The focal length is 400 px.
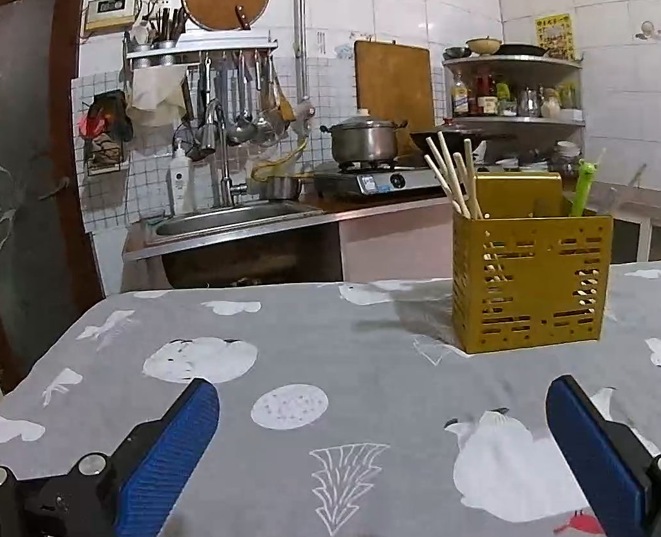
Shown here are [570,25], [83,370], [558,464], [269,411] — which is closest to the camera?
[558,464]

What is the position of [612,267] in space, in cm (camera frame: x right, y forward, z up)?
(42.8, 50.1, 0.2)

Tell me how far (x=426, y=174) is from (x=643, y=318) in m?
1.06

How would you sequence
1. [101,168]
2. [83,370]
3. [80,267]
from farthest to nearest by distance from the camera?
1. [80,267]
2. [101,168]
3. [83,370]

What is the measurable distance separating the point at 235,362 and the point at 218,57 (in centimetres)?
136.7

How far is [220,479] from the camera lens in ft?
0.75

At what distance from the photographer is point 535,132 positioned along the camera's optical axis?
1949 millimetres

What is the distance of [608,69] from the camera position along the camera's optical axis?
1.47 metres

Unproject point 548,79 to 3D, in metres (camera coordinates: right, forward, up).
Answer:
(1.141, 1.737, 1.028)

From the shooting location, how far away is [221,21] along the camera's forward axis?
4.401 ft

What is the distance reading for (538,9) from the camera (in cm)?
171.2

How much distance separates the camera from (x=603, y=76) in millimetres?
1505

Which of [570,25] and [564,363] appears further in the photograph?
[570,25]

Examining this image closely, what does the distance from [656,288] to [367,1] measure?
1.78m

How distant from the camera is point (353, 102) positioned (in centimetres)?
169.5

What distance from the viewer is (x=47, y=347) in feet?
4.49

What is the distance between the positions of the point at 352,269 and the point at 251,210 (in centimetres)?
40.5

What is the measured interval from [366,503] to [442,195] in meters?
1.25

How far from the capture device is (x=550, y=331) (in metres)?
0.35

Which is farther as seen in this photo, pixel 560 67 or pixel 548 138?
pixel 548 138

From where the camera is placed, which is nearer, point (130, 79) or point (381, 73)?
point (130, 79)

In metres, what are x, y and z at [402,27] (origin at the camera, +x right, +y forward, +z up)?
(0.323, 1.708, 1.202)

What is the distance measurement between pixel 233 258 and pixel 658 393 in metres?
1.05
